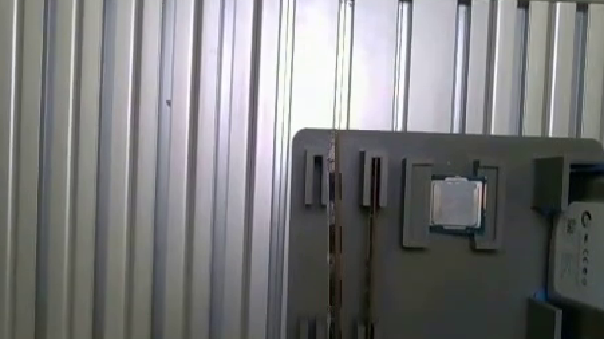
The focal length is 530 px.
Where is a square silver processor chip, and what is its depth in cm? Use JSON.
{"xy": [457, 194], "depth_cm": 33.7}
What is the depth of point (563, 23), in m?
0.348
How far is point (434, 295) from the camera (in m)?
0.349
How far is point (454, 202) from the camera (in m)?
0.338
